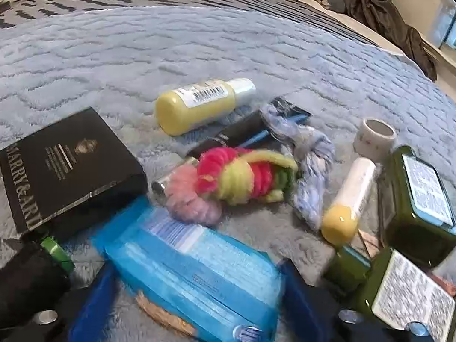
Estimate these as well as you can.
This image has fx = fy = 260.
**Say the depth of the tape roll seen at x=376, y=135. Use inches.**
6.4 inches

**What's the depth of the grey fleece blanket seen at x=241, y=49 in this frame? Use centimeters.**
29.6 centimeters

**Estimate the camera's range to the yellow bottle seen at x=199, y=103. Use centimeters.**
16.3 centimeters

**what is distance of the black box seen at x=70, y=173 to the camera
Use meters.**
0.120 meters

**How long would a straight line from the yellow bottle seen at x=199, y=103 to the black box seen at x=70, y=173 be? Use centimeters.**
9.1 centimeters

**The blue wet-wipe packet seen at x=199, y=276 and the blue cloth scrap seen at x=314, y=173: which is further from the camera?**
The blue cloth scrap

